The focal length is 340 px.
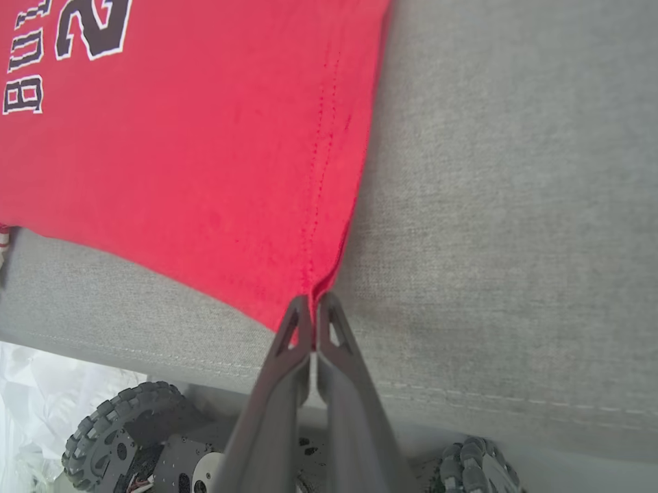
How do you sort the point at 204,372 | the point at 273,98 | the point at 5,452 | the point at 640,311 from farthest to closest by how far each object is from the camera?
the point at 5,452
the point at 204,372
the point at 273,98
the point at 640,311

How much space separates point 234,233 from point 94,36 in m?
0.137

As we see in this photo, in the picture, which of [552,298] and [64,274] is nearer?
[552,298]

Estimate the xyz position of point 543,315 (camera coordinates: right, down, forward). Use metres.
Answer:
(0.058, 0.019, 0.093)

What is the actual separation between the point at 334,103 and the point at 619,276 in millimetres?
93

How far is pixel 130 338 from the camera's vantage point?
17.2cm

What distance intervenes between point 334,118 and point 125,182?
109 mm

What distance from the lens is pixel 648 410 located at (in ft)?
0.278

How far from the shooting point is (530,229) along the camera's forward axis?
0.095 m

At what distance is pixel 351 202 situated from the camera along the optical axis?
11.2 centimetres

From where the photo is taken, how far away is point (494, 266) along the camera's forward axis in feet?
0.322

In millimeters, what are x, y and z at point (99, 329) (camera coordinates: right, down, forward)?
(-132, 48, 183)

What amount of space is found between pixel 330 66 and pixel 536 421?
0.412 ft

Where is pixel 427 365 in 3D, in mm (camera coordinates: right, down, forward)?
(31, 38, 106)

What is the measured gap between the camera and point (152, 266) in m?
0.153

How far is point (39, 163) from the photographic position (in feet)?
0.618

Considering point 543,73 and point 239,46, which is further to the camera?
point 239,46

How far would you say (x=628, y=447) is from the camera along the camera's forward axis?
8.7 centimetres

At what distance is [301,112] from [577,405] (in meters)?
0.121

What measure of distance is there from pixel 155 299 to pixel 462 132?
0.151 m

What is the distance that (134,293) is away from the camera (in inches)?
6.71

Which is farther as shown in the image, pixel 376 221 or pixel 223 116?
pixel 223 116

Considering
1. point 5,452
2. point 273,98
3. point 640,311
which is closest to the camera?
point 640,311
